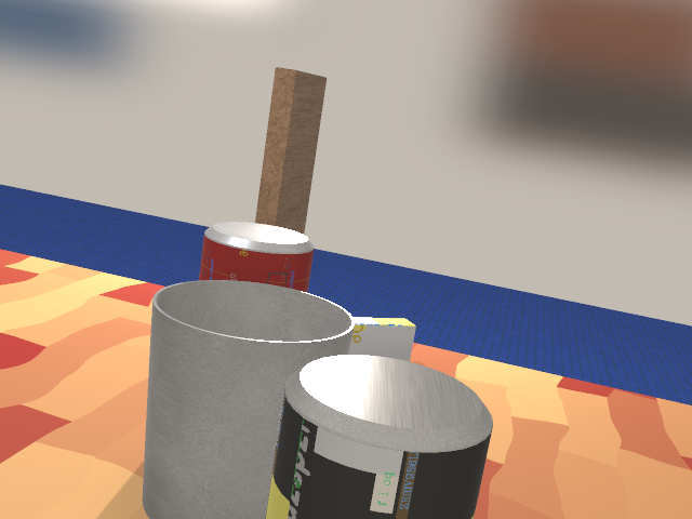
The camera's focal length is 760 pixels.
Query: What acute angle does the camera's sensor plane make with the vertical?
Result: 12 deg
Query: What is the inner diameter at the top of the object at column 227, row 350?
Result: 94 mm
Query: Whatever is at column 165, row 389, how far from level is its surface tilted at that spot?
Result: 87 deg
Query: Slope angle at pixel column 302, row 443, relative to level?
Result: 90 deg
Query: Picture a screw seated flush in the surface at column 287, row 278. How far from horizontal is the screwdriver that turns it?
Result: 0 deg
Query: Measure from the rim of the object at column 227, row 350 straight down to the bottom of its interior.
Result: 97 mm
